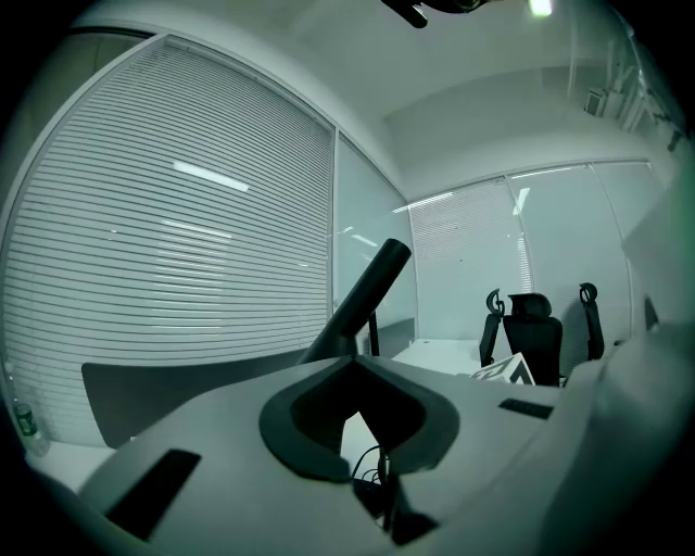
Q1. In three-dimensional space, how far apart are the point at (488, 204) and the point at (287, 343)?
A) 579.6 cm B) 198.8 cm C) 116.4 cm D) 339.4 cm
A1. B)

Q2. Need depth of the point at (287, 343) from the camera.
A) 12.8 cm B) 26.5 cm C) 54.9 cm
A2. C)

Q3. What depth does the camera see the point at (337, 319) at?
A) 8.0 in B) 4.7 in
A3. A)

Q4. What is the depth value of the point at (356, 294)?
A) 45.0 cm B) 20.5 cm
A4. B)

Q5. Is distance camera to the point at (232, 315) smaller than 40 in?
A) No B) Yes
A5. B)

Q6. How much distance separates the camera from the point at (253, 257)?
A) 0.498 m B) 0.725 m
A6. A)

